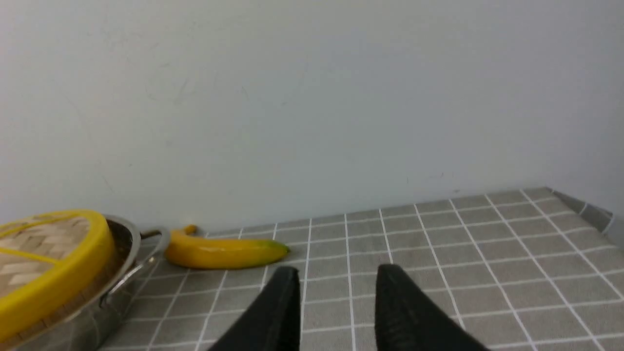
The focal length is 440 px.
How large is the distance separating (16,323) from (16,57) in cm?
33.9

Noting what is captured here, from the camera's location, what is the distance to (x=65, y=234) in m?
0.439

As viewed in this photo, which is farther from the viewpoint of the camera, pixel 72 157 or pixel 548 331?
pixel 72 157

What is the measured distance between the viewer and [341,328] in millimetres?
402

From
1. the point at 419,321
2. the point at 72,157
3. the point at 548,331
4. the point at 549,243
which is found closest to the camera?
the point at 419,321

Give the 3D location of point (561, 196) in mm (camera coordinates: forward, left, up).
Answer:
(592, -320, -17)

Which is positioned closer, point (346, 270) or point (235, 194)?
point (346, 270)

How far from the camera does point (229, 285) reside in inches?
19.57

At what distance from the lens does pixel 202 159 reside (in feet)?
1.928

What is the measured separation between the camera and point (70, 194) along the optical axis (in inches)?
24.08

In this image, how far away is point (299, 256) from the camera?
0.530 metres

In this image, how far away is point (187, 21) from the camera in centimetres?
51.3

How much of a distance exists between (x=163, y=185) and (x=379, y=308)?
0.545m

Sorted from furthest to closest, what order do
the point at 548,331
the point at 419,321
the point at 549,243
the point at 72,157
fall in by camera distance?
1. the point at 72,157
2. the point at 549,243
3. the point at 548,331
4. the point at 419,321

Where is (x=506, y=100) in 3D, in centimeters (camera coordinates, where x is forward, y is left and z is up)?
(54.5, -22.7, 10.2)

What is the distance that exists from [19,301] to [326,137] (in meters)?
0.365

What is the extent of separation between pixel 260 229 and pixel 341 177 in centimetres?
13.5

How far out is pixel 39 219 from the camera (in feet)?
1.580

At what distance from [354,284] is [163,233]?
0.205 m

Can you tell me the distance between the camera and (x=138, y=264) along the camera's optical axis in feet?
1.371

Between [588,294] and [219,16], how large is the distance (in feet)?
1.548

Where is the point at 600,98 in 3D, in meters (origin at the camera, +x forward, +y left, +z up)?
(0.542, -0.340, 0.104)

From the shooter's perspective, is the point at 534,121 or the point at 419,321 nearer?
the point at 419,321
